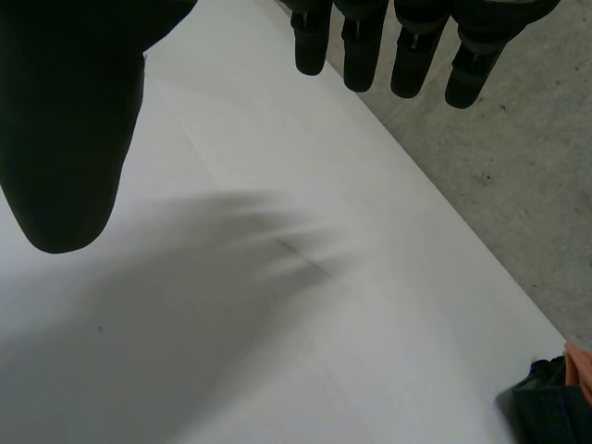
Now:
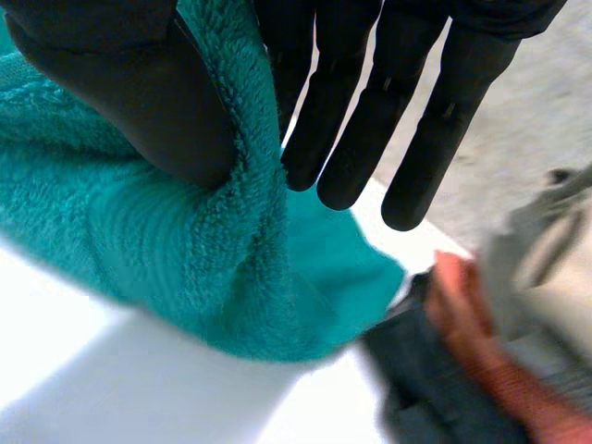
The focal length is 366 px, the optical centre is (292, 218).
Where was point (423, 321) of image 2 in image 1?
[576, 397]
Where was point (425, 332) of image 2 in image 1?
[579, 409]
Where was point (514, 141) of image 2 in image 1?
out of view
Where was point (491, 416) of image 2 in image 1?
out of view
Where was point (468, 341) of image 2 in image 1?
out of view
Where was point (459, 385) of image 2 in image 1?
out of view
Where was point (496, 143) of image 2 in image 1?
out of view
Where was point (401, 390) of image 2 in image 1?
out of view
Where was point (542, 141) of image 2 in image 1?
out of view
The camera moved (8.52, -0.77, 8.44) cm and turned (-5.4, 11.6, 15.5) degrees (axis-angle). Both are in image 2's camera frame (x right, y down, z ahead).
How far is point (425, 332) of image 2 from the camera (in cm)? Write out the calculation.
In image 1: (579, 409)
Lens distortion: small
Without the rotation = (579, 409) rotated by (5.4, -11.6, -15.5) degrees = (497, 286)
Parallax in x = 497 - 425 = 72 px
Pixels from centre = 497 - 292 = 205 px
Depth = (focal length * move right - pixels from centre * move ahead) / parallax = (366 * 8.52 - 205 * 8.44) / 72 = (3118.32 - 1730.2) / 72 = 1388.12 / 72 = 19.3 cm
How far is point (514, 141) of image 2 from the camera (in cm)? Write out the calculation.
In image 1: out of view, so can't triangulate
Depth: about 51.4 cm
